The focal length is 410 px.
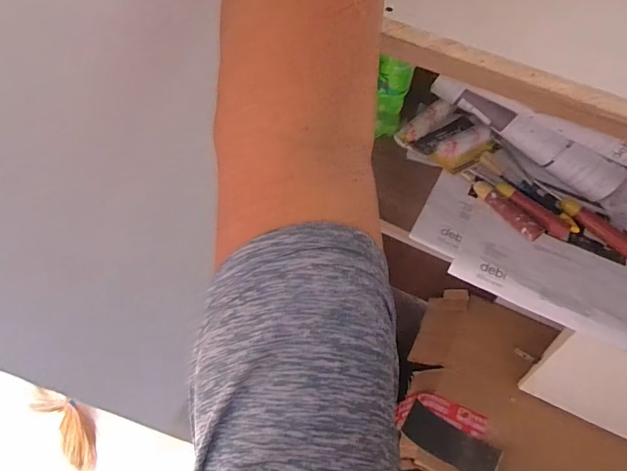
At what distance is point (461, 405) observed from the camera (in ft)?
3.60

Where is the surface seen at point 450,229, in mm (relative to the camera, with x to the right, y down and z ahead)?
(210, -9, 629)

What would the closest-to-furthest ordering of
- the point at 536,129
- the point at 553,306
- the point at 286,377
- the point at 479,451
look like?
1. the point at 286,377
2. the point at 553,306
3. the point at 536,129
4. the point at 479,451

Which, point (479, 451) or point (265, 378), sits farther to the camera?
point (479, 451)

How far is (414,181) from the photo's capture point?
0.68 meters

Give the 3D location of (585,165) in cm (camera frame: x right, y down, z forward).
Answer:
(42.0, -10.7, 63.3)

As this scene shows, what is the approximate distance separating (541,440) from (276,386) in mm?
1195

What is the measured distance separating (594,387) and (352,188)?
3.883 ft

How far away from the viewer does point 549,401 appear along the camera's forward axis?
3.531 ft

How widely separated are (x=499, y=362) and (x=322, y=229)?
1.14 metres

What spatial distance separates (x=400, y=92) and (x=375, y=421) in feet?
1.83

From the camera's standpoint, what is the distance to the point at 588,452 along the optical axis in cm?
105.2

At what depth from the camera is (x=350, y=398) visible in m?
0.16

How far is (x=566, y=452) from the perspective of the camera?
1057 mm

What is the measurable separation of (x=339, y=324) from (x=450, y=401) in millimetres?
1076

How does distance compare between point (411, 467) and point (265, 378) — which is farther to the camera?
point (411, 467)

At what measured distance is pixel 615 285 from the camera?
579 millimetres

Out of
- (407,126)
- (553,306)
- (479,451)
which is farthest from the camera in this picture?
(479,451)

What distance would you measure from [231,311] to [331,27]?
0.13 m

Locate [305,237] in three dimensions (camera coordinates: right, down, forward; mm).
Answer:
(-3, 1, 164)

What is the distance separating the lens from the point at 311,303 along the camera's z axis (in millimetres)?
159

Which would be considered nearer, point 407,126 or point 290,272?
point 290,272

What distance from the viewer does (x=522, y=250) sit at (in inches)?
24.09
